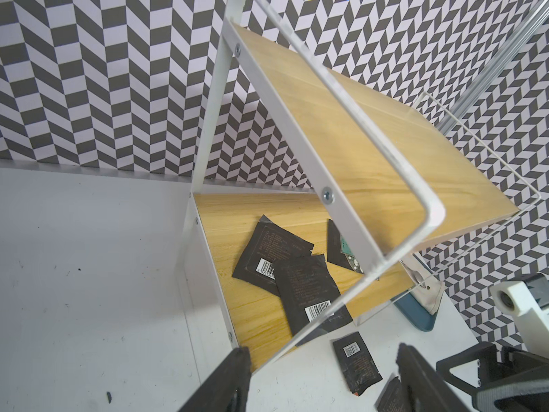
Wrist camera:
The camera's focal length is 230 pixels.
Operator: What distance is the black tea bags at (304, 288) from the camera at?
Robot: about 259 mm
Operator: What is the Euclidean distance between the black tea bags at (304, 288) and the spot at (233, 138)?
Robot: about 383 mm
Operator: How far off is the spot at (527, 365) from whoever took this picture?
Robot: about 192 mm
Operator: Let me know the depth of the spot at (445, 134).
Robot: about 710 mm
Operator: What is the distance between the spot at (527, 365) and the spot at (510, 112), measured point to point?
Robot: about 682 mm
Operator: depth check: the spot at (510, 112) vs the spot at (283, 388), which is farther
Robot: the spot at (510, 112)
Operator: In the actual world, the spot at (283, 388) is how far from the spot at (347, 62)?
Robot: about 582 mm
